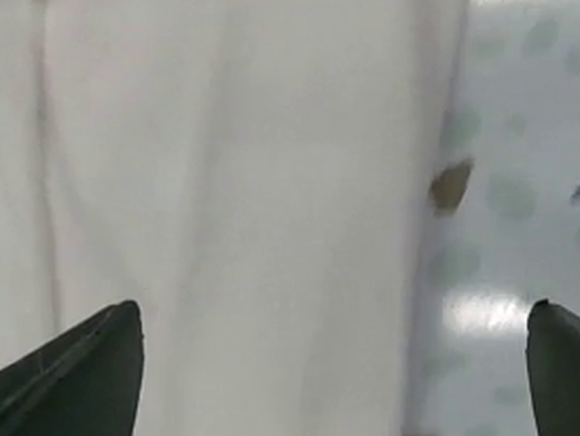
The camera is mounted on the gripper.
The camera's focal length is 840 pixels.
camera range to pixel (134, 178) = 12.1 inches
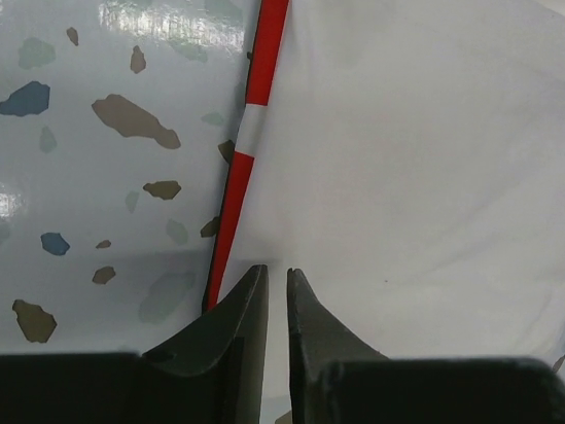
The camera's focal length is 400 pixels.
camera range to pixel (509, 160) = 9.0 inches
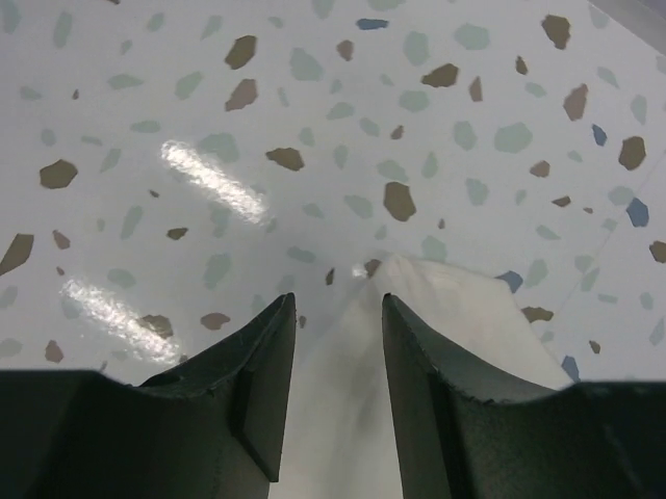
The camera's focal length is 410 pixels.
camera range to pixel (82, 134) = 8.1 inches
